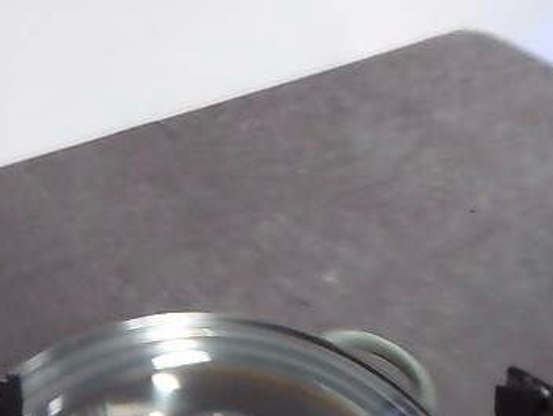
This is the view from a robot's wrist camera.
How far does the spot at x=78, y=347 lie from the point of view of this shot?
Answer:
34.2 cm
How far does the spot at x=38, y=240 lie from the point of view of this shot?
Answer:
59.3 cm
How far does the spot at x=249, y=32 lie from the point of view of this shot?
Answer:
78.2 cm
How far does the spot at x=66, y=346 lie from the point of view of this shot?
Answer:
34.3 cm
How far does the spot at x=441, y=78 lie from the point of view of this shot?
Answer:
90.8 cm
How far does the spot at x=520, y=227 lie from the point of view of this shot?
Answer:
68.3 cm
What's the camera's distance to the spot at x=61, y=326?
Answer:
52.1 cm
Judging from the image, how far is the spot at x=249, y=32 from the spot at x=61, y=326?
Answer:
40.3 cm
